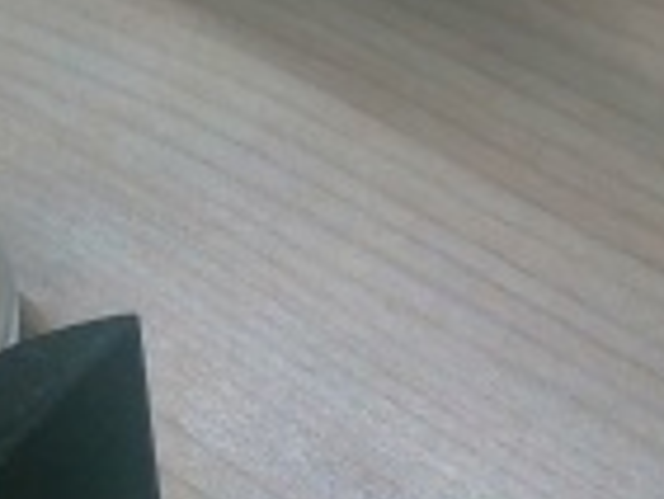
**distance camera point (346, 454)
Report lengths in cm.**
9.2 cm

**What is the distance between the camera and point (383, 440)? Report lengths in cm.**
9.2 cm

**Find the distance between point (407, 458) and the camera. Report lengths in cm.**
9.1 cm

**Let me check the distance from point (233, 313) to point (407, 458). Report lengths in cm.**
2.3 cm

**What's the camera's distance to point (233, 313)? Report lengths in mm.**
102 mm

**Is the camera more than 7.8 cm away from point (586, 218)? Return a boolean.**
true

